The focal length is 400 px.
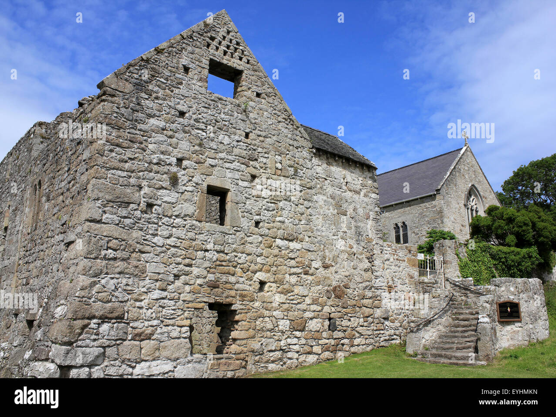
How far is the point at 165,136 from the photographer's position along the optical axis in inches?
362

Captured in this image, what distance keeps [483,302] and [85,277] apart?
10282mm

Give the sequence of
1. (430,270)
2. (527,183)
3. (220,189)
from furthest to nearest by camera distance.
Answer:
1. (527,183)
2. (430,270)
3. (220,189)

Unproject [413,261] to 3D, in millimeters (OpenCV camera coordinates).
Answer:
(4632, 1831, 13804)

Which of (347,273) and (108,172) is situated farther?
(347,273)

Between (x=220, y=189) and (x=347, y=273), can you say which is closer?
(x=220, y=189)

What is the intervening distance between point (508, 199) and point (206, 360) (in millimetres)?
35290

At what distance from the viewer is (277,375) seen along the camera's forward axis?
934 cm

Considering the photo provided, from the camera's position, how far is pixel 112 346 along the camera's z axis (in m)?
7.51

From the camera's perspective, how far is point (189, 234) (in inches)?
355

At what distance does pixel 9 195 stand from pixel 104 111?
26.1 ft

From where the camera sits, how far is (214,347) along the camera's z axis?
8.99 metres

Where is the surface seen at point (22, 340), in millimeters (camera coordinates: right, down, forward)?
(-6340, 3289, 9961)

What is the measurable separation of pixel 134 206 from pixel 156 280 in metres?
1.60

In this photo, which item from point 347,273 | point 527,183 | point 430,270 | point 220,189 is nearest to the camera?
point 220,189

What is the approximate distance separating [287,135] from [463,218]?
721 inches

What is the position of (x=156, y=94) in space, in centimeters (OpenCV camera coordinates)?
(-280, -262, 927)

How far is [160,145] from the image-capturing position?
9.07m

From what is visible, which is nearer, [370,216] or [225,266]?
[225,266]

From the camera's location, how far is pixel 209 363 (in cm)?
856

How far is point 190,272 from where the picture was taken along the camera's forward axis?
8866 mm

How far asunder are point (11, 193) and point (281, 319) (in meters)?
10.4

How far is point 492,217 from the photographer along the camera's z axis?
21.1 meters
